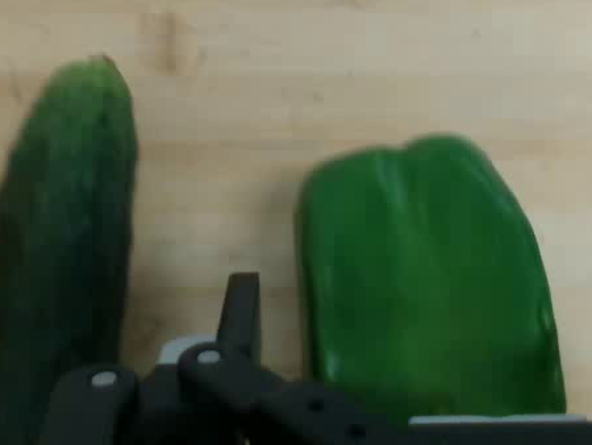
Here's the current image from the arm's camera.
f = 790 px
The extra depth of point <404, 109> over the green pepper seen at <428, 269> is 6.8 centimetres.
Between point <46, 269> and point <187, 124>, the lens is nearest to point <46, 269>.
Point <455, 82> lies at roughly 26.4 centimetres from the camera.
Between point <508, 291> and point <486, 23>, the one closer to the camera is point <508, 291>.
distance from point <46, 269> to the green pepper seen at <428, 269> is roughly 9.5 centimetres
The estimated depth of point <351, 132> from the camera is 25.8 centimetres.
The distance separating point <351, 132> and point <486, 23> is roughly 6.2 centimetres.
